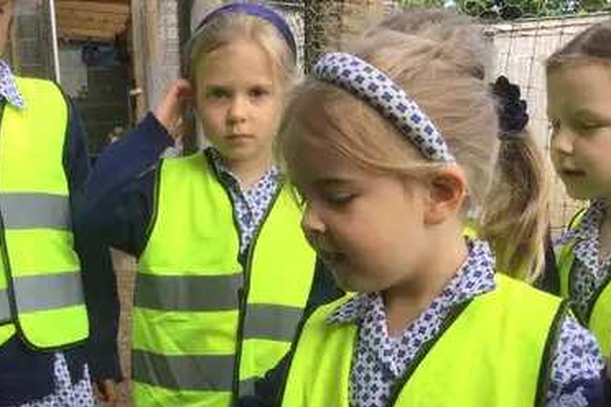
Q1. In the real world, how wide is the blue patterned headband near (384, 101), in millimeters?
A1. 28 mm

